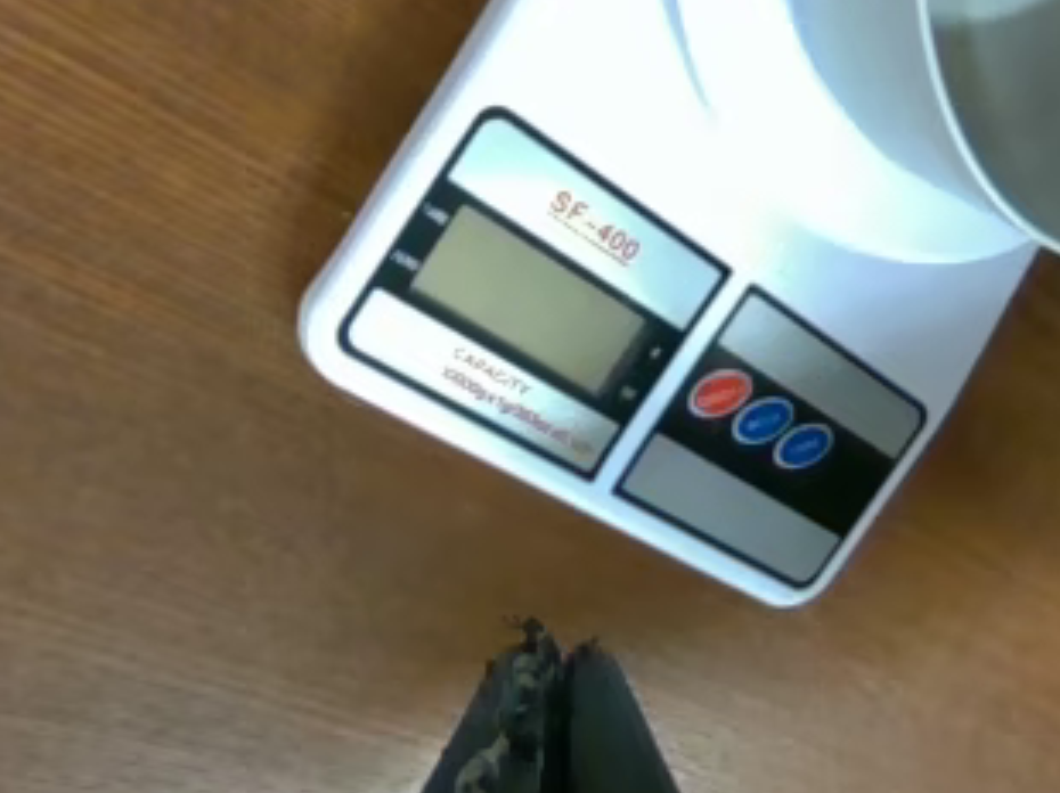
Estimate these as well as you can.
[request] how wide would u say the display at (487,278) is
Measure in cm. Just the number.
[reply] 1.9
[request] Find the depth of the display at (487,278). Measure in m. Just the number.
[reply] 0.221
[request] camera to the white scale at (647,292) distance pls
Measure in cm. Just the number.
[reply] 23.6
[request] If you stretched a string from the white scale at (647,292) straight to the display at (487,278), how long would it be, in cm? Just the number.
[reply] 3.6
